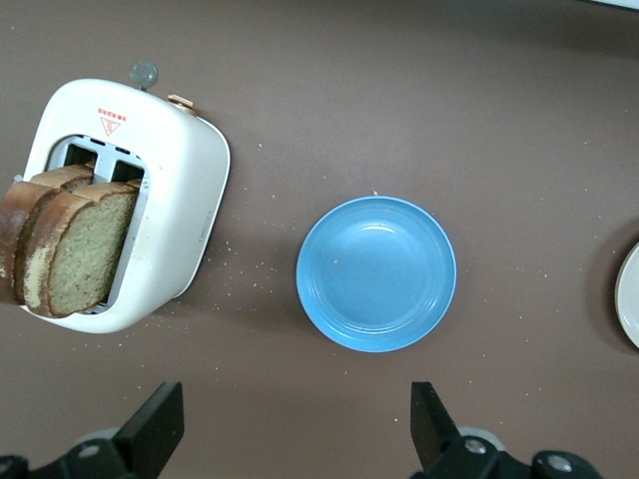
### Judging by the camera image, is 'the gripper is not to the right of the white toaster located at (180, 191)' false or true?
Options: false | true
false

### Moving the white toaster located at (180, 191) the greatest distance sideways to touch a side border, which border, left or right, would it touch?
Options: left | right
right

